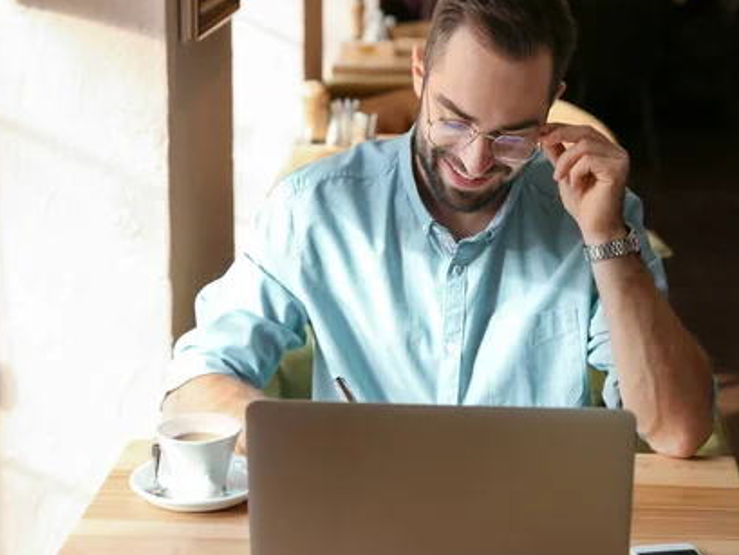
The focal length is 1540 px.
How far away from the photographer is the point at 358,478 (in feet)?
4.24

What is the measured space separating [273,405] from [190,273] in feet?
3.51

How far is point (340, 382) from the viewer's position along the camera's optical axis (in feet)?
5.64

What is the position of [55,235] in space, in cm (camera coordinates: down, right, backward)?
(-6, -45, -222)

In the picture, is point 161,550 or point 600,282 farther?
point 600,282

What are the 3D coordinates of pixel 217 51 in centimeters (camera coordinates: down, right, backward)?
(-37, -25, -251)

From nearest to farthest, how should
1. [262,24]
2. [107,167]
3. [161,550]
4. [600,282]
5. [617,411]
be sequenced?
[617,411] < [161,550] < [600,282] < [107,167] < [262,24]

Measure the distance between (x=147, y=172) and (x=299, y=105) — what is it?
1.98m

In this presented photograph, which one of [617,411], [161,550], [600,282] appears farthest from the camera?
[600,282]

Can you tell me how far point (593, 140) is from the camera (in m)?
1.83

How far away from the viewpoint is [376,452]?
4.20 ft

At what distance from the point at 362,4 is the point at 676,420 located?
3.81 meters

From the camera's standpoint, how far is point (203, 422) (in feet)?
5.51

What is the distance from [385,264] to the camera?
196 centimetres

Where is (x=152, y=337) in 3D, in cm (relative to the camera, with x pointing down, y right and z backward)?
(9, -31, -224)

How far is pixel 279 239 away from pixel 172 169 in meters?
0.27

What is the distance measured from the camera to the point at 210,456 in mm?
1620

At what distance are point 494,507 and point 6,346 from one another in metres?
1.20

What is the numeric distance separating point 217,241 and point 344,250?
602mm

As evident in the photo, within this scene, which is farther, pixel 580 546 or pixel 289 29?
pixel 289 29

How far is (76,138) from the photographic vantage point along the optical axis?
2164 mm

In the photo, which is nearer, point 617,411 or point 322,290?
point 617,411

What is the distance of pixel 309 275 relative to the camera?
6.52ft
